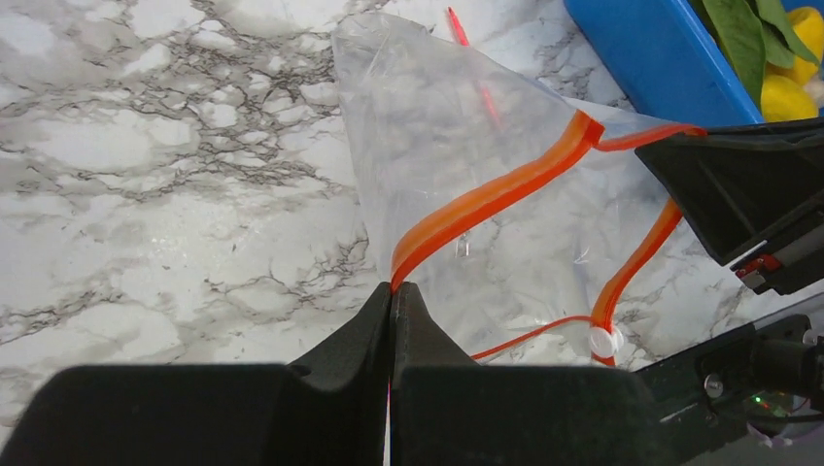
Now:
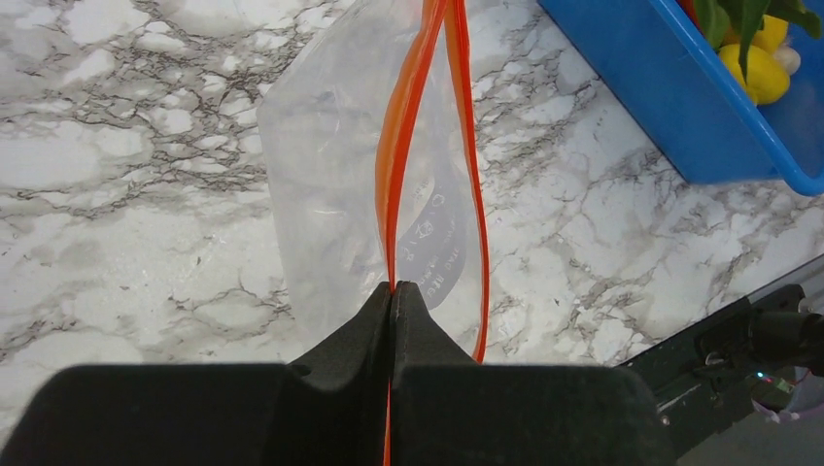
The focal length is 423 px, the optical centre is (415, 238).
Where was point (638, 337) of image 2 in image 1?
[641, 353]
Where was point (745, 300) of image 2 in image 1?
[751, 326]
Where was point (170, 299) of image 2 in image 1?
[206, 281]
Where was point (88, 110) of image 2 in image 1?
[144, 100]
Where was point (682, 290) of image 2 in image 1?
[688, 311]
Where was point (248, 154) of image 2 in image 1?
[286, 151]
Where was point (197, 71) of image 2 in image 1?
[245, 69]
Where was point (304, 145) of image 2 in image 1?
[338, 145]
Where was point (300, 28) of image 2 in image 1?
[343, 33]
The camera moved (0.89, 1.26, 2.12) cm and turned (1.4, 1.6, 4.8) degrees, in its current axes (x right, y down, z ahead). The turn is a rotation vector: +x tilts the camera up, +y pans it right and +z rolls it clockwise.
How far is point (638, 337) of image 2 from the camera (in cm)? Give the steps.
Match in image 1: (641, 353)
Lens distortion: small
With the camera's turn undone = (641, 353) rotated by (-1.4, -1.6, -4.8) degrees = (637, 344)
Parallax in y = 344 − 337 = 7 px, too small to triangulate
Depth by eye ≈ 47.0 cm
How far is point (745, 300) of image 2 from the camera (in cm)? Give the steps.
Match in image 1: (751, 326)
Lens distortion: small
With the camera's turn undone = (751, 326) rotated by (-1.4, -1.6, -4.8) degrees = (740, 307)
Parallax in y = 307 − 300 = 7 px, too small to triangulate
Depth by eye ≈ 52.8 cm
